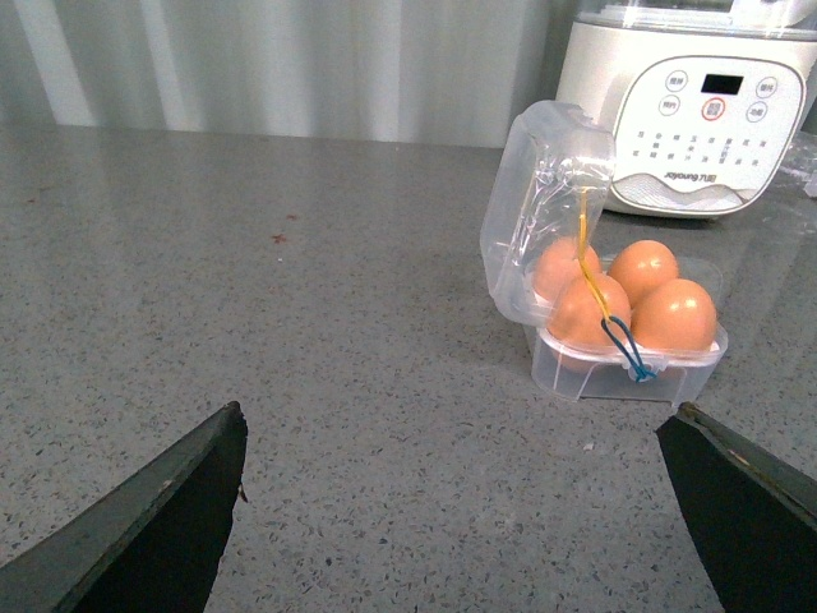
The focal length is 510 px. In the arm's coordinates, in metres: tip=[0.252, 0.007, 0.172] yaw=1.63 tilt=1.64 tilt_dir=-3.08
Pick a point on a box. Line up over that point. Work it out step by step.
Box: at (601, 368)
Spot straight below the gripper: below the picture
Gap right in the picture ~ 0.092 m
Gap up in the picture ~ 0.137 m
Picture right, in the arm's axes = (cos(yaw), sin(yaw)) = (cos(1.63), sin(1.63)) = (-0.059, 0.998)
Picture up, in the arm's axes = (-sin(yaw), cos(yaw)) = (-0.998, -0.059)
Move = gap right * picture right + gap up * picture up = 0.092 * (-0.059, 0.998) + 0.137 * (-0.998, -0.059) = (-0.142, 0.084) m
Goal = tip + move = (0.252, 0.007) + (-0.142, 0.084) = (0.110, 0.091) m
Length of the move = sqrt((-0.142)**2 + 0.084**2) = 0.165 m
Lined up before the move (within 0.02 m)? 0.165 >= 0.02, so no
